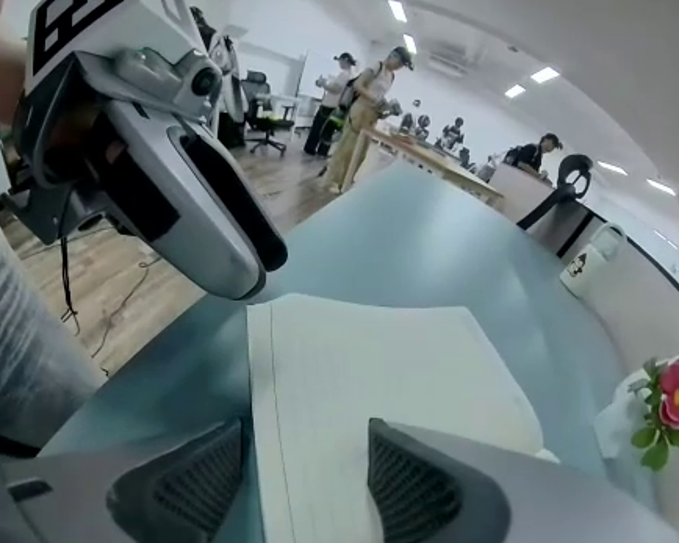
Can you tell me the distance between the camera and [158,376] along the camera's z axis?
95mm

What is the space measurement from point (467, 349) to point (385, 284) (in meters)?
0.092

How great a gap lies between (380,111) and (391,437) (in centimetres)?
259.7

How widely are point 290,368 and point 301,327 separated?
0.032 m

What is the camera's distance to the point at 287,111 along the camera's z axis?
3.108 meters

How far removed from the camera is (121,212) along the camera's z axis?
0.220 ft

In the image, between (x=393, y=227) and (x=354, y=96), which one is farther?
(x=354, y=96)

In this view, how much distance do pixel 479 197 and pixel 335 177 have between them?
1.416 m

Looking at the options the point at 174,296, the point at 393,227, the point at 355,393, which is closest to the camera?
the point at 355,393

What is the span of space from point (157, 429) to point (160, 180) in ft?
0.363

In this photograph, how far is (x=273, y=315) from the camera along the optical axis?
0.150m

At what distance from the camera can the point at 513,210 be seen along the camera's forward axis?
1510mm

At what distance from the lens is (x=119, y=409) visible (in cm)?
7.4

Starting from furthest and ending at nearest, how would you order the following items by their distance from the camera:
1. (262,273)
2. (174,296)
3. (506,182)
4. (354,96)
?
(354,96)
(506,182)
(174,296)
(262,273)

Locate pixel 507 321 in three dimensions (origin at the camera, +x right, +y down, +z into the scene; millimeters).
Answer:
(204, 54, 254)

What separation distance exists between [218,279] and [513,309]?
350 millimetres

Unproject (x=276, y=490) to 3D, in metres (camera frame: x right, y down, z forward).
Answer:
(-0.024, 0.091, 0.071)

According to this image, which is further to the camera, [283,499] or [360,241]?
[360,241]

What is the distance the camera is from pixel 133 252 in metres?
1.126

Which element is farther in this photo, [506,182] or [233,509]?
[506,182]

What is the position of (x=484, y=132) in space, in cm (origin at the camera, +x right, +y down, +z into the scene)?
(260.1, -251.8, 372.2)

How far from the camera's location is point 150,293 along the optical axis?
3.203 feet

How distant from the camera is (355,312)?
0.579ft
